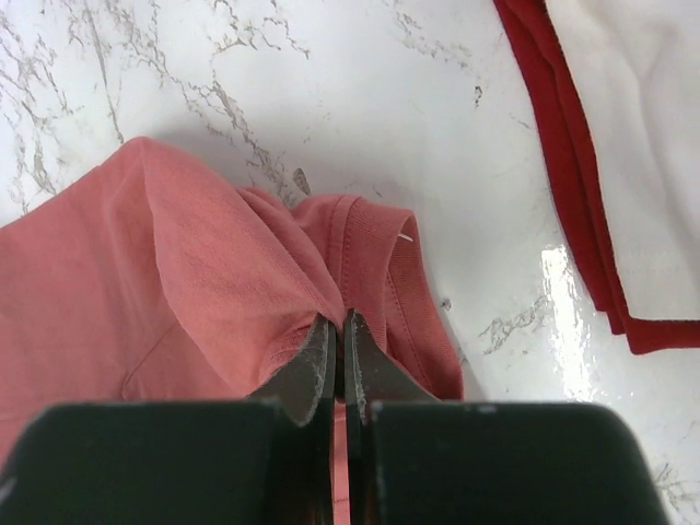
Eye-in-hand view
Please tell me the depth of point (158, 421) as seen from the camera. Reply in plain English.
=> The distance between the lens and point (158, 421) is 33 mm.
Please tell me the depth of point (100, 121) as seen from the camera. Reply in plain English.
=> The distance between the lens and point (100, 121) is 258 mm.
Please tell me the depth of point (65, 276) as seen from the camera. Reply in plain English.
=> The distance between the lens and point (65, 276) is 275 mm.
Please tell me the depth of point (497, 163) as seen from the camera. Reply in plain English.
=> The distance between the lens and point (497, 163) is 189 mm.
Please tell me the depth of point (692, 396) as seen from the camera. Reply in plain English.
=> The distance between the lens and point (692, 396) is 178 mm.
